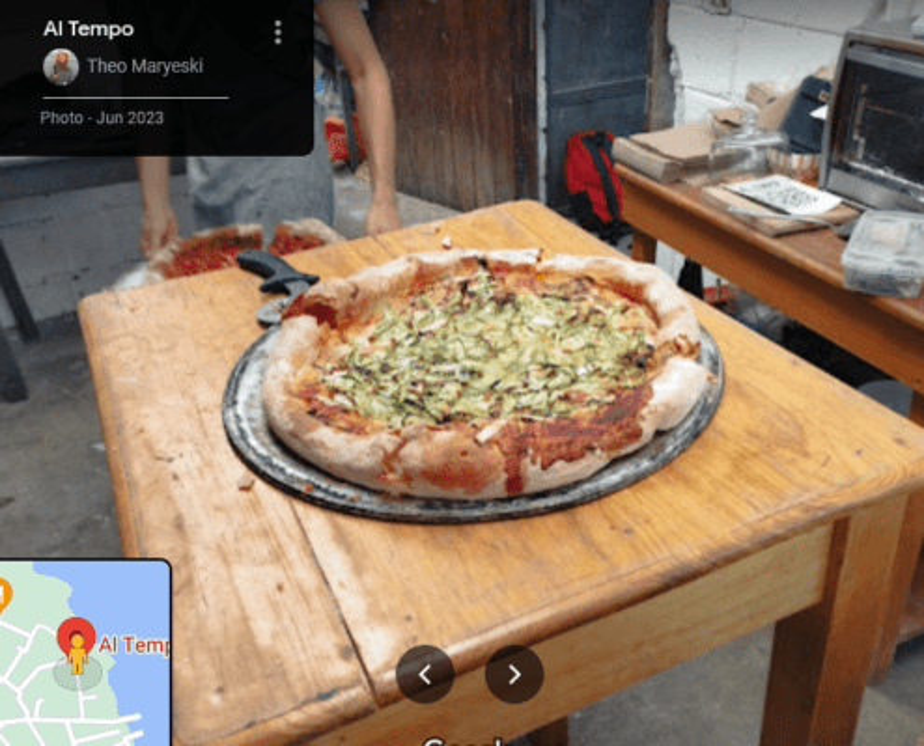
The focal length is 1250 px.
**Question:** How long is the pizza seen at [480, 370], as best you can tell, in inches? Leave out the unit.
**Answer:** 14.8

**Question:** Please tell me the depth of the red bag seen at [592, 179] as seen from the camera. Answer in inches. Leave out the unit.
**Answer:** 106.1

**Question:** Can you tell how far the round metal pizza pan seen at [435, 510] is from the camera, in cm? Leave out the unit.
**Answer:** 95.3

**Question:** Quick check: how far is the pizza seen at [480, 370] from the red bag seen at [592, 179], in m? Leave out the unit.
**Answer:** 1.672

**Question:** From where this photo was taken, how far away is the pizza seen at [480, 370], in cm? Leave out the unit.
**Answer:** 109.5

